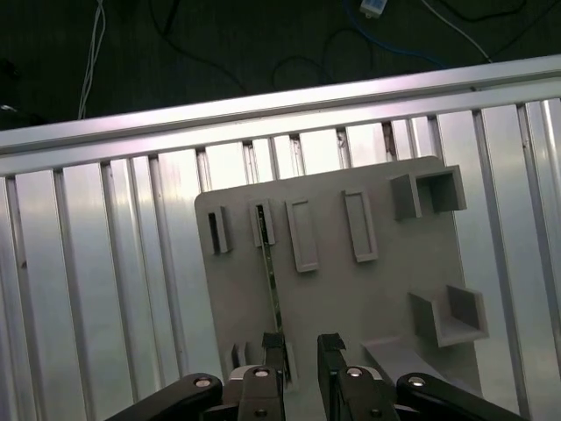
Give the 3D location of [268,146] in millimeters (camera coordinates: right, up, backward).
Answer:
(-10, 57, -293)

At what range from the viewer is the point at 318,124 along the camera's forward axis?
29.2cm

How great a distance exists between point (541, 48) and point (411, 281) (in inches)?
52.48

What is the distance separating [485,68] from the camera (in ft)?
0.98

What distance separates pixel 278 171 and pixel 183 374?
0.19 m

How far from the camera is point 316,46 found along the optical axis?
114.3cm

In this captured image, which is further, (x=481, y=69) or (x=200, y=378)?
(x=481, y=69)

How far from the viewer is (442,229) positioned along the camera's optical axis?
0.29 meters

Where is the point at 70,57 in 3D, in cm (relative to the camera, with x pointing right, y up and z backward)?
(-69.6, 52.2, -113.6)

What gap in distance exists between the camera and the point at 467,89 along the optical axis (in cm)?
30.6

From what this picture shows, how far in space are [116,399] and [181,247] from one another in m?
0.14

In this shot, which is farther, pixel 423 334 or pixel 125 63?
pixel 125 63

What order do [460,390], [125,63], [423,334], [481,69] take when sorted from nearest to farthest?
[460,390]
[423,334]
[481,69]
[125,63]

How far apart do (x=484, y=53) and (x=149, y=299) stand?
1335 millimetres

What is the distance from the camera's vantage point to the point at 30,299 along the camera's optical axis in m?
0.28

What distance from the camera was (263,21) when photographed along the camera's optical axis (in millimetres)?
1142

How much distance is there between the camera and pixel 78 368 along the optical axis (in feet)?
0.92
